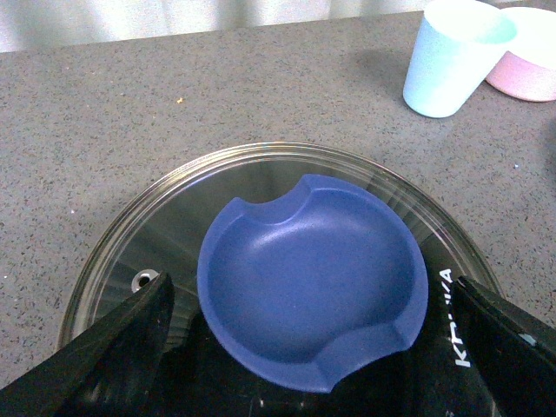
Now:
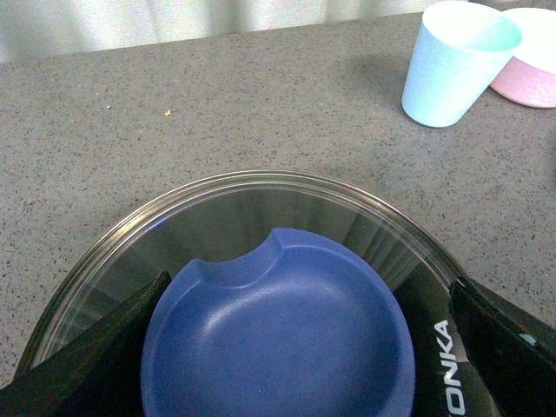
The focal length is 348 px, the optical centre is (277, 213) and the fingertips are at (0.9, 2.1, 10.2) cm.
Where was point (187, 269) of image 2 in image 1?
[228, 206]
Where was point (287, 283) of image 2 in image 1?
[317, 220]
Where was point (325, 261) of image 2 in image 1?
[350, 203]
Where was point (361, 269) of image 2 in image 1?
[382, 210]
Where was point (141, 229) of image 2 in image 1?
[163, 198]
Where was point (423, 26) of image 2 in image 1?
[424, 20]
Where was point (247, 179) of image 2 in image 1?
[264, 151]
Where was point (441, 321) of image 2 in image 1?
[444, 269]
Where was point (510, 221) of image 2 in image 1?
[505, 204]
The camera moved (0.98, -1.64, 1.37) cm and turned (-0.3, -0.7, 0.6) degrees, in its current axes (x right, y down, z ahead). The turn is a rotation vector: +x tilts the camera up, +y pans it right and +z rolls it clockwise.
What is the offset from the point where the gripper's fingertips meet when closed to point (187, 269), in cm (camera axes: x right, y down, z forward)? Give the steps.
In image 1: (228, 206)
Lens distortion: small
Without the rotation = (228, 206) rotated by (0.3, 0.7, -0.6) degrees = (232, 205)
Shift in y = 205 - 269 = -64 px
Pixels from centre = 205 - 213 = -8 px
Depth = (focal length * move down - pixels from centre * move ahead) / shift = (348 * (-1.64) - (-8) * 1.37) / (-64) = (-570.72 - (-10.96)) / (-64) = -559.76 / (-64) = 8.7 cm
Right of the camera = (x - centre x) * depth / focal length = (187 - 277) * 8.7 / 348 = -2.2 cm
Down from the camera = (y - centre y) * depth / focal length = (269 - 213) * 8.7 / 348 = 1.4 cm
From the fingertips = (right, down, depth) - fingertips = (-2.2, 1.4, 8.7) - (0.9, 2.1, 10.2) = (-3.1, -0.7, -1.5) cm
Would closing now pinch that exact spot? maybe
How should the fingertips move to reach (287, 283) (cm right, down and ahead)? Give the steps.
In image 1: (317, 220)
Lens distortion: small
Without the rotation = (317, 220) rotated by (0.3, 0.7, -0.6) degrees = (321, 218)
Shift in y = 218 - 283 = -65 px
Pixels from centre = 218 - 213 = 5 px
Depth = (focal length * move down - pixels from centre * move ahead) / shift = (348 * (-1.64) - 5 * 1.37) / (-65) = (-570.72 - 6.85) / (-65) = -577.57 / (-65) = 8.9 cm
Right of the camera = (x - centre x) * depth / focal length = (287 - 277) * 8.9 / 348 = 0.3 cm
Down from the camera = (y - centre y) * depth / focal length = (283 - 213) * 8.9 / 348 = 1.8 cm
From the fingertips = (right, down, depth) - fingertips = (0.3, 1.8, 8.9) - (0.9, 2.1, 10.2) = (-0.6, -0.3, -1.3) cm
Would closing now pinch that exact spot? yes
